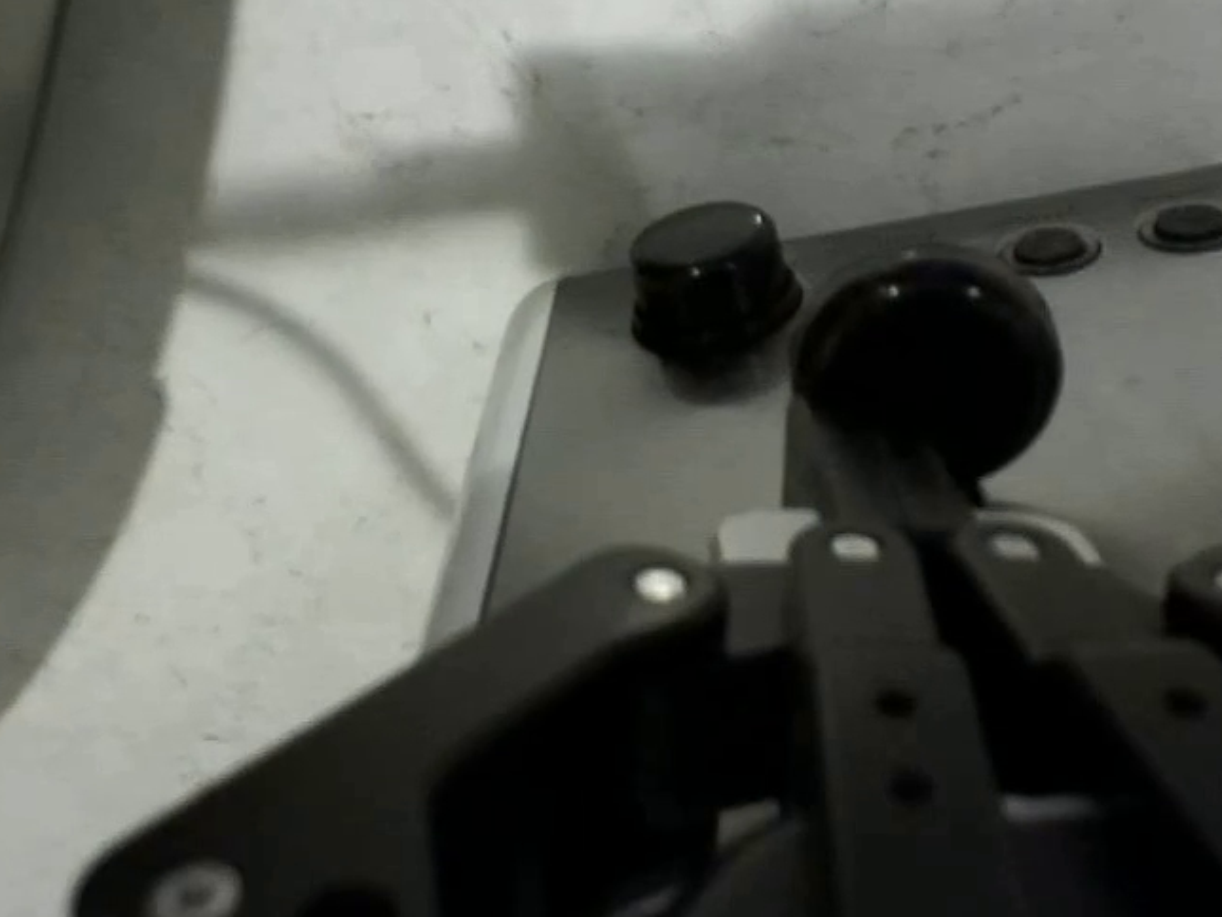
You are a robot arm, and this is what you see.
Is the round black knob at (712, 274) wider than 5.7 cm across? Yes or no?
Answer:
No
Toward the round black knob at (712, 274), how far does the round button at (1194, 226) need to go in each camera direction: left/right, up/down, forward/back? I need it in cm.
Answer:
7.7 cm left, then 0.8 cm down, then 0.2 cm back
